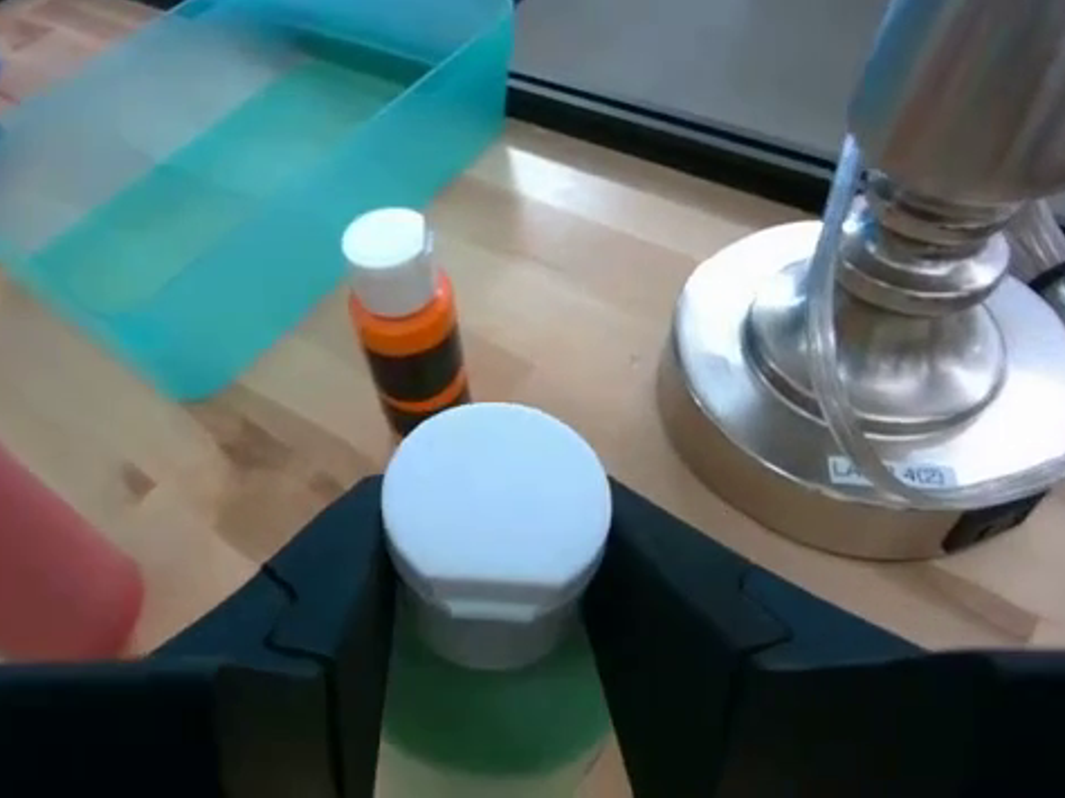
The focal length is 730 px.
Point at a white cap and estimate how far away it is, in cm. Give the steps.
Location: (495, 479)
Edge pixels: (496, 403), (496, 668)
Apparent span = 668 − 403 = 265 px
True span ≈ 3.3 cm
Distance from the camera = focal length × true span ÷ apparent span = 730 × 3.3 ÷ 265 = 9.1 cm
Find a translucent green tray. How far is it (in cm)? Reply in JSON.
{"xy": [290, 109], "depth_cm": 44.1}
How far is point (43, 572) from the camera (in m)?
0.22
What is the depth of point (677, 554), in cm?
7.9
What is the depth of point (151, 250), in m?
0.38
